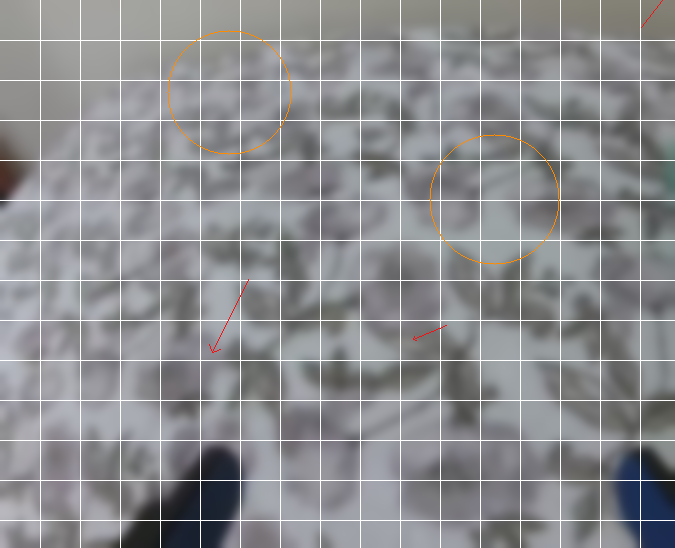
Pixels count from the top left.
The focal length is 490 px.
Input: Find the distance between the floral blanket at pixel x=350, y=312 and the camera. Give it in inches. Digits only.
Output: 12.3
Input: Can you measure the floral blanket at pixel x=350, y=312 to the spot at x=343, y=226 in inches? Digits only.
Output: 3.0
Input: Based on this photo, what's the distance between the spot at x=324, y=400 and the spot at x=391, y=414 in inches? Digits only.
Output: 1.7
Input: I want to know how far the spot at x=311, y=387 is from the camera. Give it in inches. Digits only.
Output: 11.3
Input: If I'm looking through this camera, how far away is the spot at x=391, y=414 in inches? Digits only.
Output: 10.2
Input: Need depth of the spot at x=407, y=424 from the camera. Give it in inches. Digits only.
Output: 10.0
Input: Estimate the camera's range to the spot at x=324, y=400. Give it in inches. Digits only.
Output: 10.9
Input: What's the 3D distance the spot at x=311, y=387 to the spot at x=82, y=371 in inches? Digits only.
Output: 8.4
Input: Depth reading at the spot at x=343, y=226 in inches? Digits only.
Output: 14.2
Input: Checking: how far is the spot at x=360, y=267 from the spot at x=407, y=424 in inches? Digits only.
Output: 4.7
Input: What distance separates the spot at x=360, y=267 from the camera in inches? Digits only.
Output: 13.1
